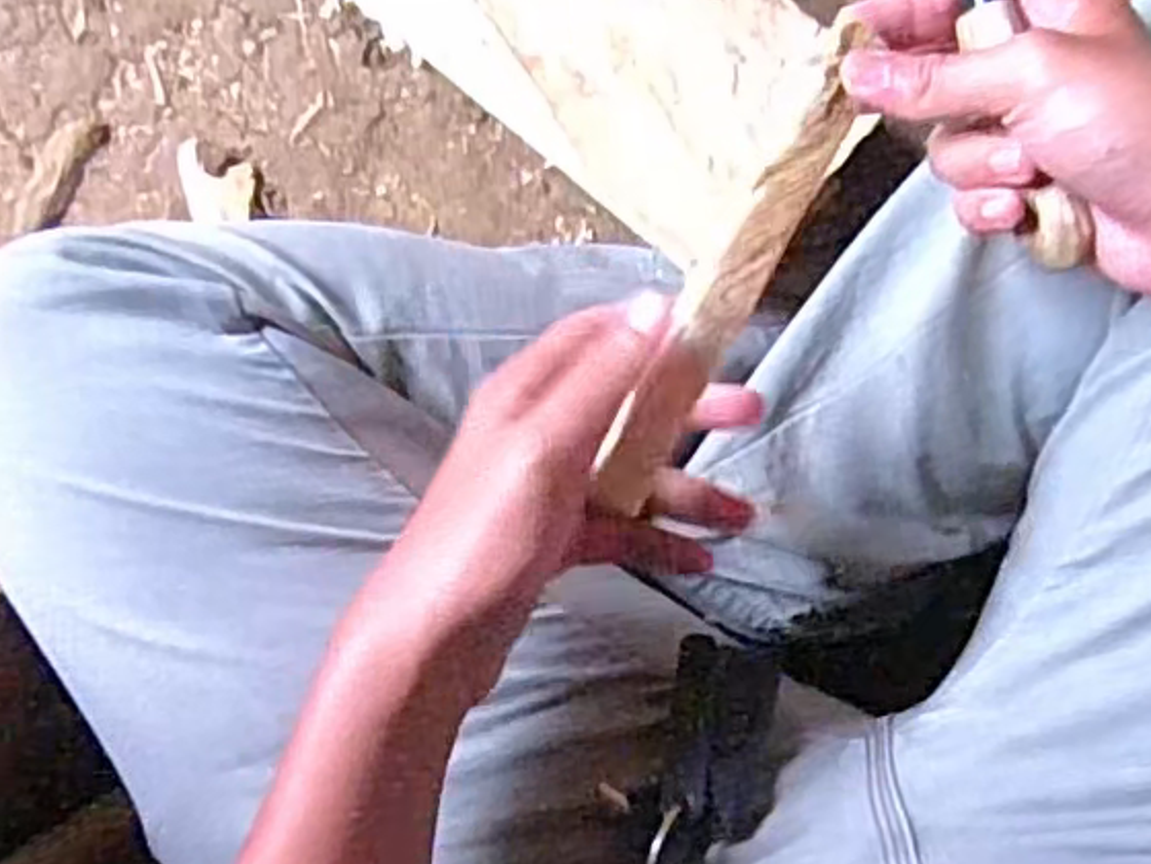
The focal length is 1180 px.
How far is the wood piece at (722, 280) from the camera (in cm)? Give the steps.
Edges: (863, 30), (600, 512)
Physical size ≈ 17.9 cm
Size in pixels = √((863 − 600)² + (512 − 30)²) = 549 px
Depth = focal length × physical size / size in pixels = 1180 × 17.9 / 549 = 38.5 cm
